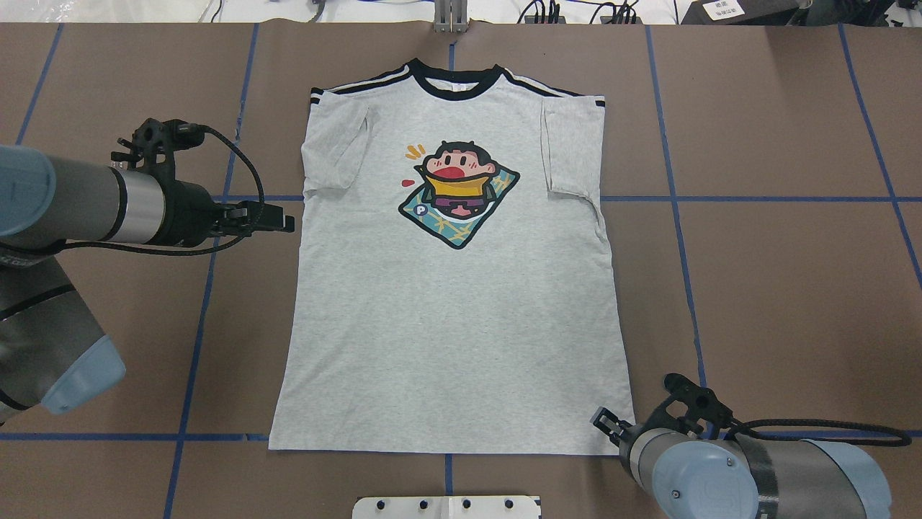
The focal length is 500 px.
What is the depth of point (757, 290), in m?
0.843
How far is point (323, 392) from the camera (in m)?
0.776
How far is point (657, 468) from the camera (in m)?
0.468
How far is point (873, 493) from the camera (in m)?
0.431
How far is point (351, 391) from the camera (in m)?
0.776
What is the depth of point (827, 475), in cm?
43.9
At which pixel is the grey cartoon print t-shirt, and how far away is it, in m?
(452, 287), 0.837 m
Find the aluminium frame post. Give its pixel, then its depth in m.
(450, 16), 0.991 m
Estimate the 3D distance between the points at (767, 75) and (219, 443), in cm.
118.8
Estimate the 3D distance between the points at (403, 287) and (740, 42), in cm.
84.8
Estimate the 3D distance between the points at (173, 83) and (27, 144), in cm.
27.6
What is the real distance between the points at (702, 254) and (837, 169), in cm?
33.1
